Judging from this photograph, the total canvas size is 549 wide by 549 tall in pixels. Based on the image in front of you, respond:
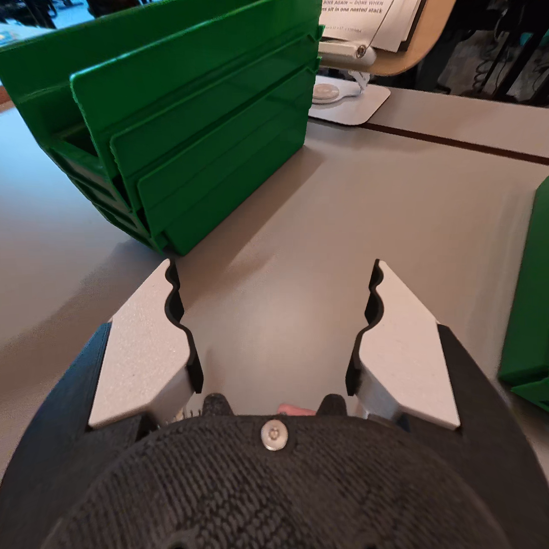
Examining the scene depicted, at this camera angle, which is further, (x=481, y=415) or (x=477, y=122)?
(x=477, y=122)

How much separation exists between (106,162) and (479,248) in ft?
1.106

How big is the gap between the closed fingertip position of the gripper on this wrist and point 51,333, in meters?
0.228

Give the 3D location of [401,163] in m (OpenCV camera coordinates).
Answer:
(0.180, -0.158, 0.327)

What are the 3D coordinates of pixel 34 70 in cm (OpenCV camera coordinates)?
(-17.1, -14.6, 16.4)

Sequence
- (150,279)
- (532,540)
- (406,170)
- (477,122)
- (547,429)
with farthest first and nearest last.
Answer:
(477,122)
(406,170)
(547,429)
(150,279)
(532,540)

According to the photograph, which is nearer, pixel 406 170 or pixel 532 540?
pixel 532 540

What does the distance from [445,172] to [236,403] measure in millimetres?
376

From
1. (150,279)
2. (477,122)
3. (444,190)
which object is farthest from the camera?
(477,122)

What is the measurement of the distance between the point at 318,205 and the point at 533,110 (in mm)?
426

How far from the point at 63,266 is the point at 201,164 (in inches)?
7.82

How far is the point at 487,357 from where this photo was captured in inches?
7.23

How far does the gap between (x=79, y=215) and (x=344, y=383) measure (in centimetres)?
37.1

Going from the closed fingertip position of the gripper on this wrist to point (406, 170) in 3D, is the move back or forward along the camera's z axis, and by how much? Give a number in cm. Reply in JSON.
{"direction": "forward", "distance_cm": 16.5}

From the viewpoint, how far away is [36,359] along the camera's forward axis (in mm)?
201

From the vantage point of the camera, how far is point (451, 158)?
32.6 cm

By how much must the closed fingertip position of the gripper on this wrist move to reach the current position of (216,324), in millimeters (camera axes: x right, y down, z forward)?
(-53, 61, 58)

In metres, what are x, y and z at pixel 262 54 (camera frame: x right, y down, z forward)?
(-0.011, -0.199, 0.209)

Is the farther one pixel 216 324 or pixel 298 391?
pixel 216 324

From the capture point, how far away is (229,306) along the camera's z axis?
220mm

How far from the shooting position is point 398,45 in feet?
0.888

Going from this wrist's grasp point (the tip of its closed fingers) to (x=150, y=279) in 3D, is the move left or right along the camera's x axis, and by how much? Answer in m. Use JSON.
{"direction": "left", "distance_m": 0.056}

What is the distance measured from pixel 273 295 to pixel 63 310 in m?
0.207

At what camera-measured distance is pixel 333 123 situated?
39.8 cm

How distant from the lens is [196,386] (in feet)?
0.253

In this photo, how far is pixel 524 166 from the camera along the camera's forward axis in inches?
12.12

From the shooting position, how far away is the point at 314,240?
0.259 meters
